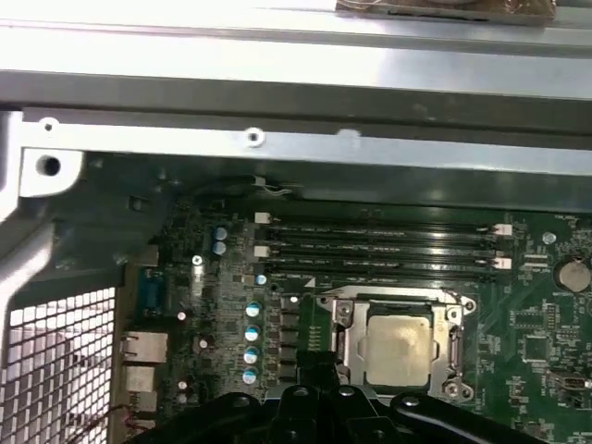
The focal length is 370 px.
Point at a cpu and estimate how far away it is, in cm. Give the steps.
Pixel: (399, 344)
Endpoints: (397, 315), (397, 386)
Span in pixels = 386 − 315 = 71 px
True span ≈ 4.3 cm
Distance from the camera = focal length × true span ÷ span in pixels = 370 × 4.3 ÷ 71 = 22.4 cm
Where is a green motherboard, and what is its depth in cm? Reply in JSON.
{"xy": [536, 314], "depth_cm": 23.6}
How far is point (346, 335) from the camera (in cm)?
22.8
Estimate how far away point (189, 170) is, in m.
0.166
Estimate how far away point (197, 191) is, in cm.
21.4
